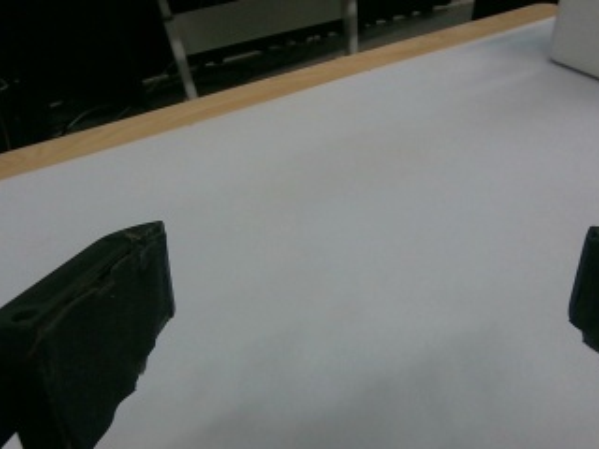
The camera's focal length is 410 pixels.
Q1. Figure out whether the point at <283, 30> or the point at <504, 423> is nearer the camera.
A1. The point at <504, 423>

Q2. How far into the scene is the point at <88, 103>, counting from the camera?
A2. About 5.8ft

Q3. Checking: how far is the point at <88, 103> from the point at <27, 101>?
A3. About 0.7ft

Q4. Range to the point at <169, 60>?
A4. About 6.2ft

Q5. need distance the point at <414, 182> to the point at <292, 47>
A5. About 7.0ft

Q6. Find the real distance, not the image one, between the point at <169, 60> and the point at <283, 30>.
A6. About 1.8ft

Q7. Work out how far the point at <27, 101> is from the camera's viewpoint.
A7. About 5.3ft

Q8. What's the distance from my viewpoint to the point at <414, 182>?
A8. About 1.0ft

